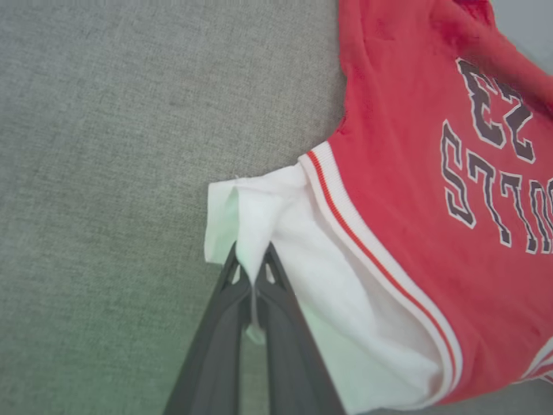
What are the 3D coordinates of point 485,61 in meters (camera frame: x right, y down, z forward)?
(0.167, -0.117, 0.228)

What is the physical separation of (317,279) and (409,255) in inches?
1.86

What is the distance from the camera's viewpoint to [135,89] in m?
0.122

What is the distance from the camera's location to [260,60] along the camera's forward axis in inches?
5.91

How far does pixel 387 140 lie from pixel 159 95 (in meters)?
0.113

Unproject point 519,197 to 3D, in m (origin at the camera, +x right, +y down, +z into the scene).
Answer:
(0.176, -0.007, 0.211)

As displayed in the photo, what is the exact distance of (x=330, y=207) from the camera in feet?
0.412

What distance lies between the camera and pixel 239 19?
0.153m

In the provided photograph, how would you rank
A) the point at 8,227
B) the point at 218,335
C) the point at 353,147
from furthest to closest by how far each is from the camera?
the point at 353,147, the point at 8,227, the point at 218,335

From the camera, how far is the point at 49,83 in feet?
0.358

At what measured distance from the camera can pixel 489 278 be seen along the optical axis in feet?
0.558

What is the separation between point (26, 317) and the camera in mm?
96

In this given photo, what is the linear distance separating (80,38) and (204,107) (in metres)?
0.063

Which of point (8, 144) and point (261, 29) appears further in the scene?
point (261, 29)

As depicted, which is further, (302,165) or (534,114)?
(534,114)

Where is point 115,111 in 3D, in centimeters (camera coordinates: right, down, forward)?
(-6.9, -4.2, 11.7)

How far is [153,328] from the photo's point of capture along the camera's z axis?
0.111m

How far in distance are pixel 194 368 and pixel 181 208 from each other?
2.97 inches

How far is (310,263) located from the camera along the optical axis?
0.381 ft

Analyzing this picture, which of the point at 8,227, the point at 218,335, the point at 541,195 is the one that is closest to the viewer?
the point at 218,335

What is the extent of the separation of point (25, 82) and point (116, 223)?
7.0cm

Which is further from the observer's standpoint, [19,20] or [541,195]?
[541,195]

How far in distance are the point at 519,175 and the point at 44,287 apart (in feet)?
0.976
